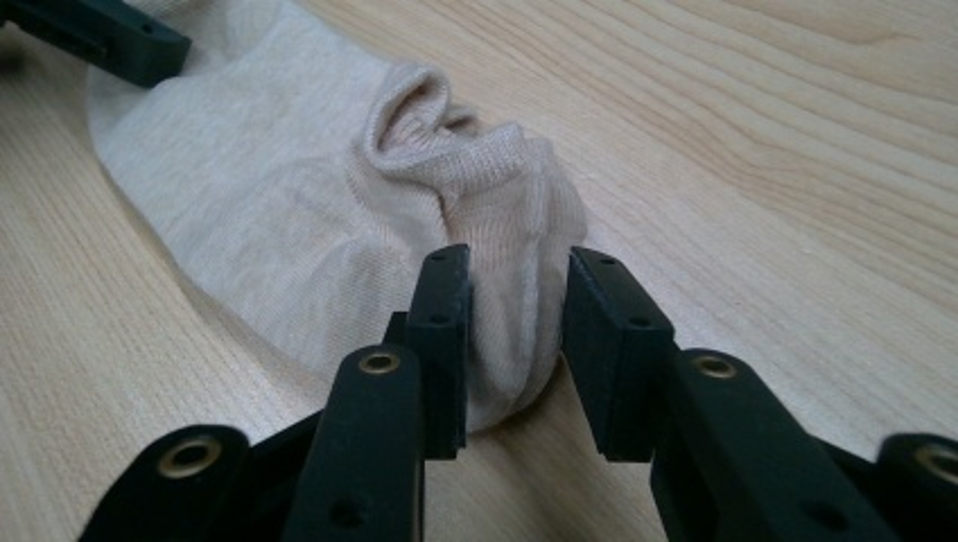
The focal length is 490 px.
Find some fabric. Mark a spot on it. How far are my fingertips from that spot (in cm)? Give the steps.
Where the fingertips would meet: at (517, 299), depth ≈ 11.2 cm
Fabric: at (301, 163), depth ≈ 12.2 cm
Ahead = object depth − fingertip depth = 12.2 − 11.2 = 1.0 cm
Right of the fingertips ≈ -5.3 cm
Down from the fingertips ≈ -3.3 cm
Total distance = √(ahead² + right² + down²) = √(1.0² + (-5.3)² + (-3.3)²) = 6.3 cm
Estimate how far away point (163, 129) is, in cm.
14.2
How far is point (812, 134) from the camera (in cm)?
13.6
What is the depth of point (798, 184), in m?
0.129
